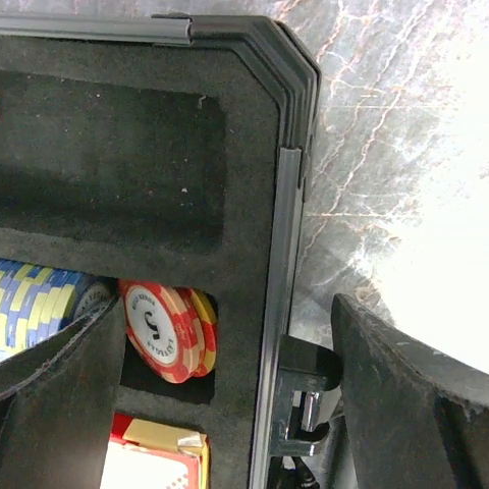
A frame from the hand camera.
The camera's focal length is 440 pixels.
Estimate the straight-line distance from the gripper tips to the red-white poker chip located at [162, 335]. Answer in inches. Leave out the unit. 1.1
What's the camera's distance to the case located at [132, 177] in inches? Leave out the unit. 5.4
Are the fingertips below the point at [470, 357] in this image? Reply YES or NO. NO.
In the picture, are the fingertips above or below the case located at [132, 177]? Below.
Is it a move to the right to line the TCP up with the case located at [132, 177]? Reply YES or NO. NO.
